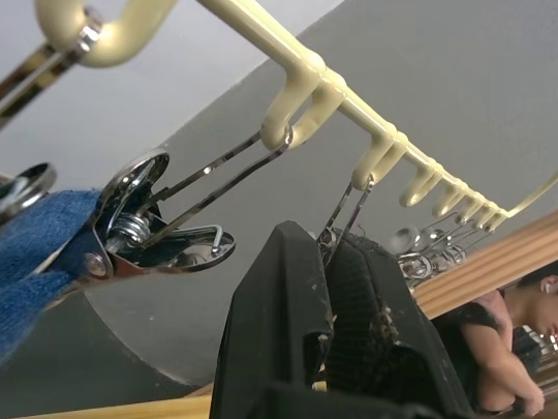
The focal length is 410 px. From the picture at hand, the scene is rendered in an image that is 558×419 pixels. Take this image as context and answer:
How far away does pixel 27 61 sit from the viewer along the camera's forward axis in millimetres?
84

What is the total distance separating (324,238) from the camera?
0.100 metres

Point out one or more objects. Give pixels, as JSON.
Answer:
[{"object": "dark metal clip", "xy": [340, 212]}]

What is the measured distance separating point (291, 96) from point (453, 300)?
0.419 m

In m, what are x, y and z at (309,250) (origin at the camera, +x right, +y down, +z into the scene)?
(0.006, 0.008, 0.080)

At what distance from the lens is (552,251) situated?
0.408 metres

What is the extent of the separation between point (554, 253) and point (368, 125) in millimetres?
388

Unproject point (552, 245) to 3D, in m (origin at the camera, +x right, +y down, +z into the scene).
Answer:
(0.279, 0.037, 0.406)

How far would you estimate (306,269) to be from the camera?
0.074 meters

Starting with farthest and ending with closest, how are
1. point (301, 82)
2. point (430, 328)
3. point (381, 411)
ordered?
point (301, 82), point (430, 328), point (381, 411)

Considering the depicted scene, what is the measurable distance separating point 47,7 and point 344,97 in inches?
2.91

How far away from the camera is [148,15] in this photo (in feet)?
0.334

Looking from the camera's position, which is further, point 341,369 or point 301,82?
point 301,82

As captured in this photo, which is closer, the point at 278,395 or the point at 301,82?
the point at 278,395

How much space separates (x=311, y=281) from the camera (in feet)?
0.233

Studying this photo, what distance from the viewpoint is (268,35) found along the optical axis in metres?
0.088

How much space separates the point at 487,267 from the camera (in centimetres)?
43.0

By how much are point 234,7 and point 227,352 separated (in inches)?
2.60
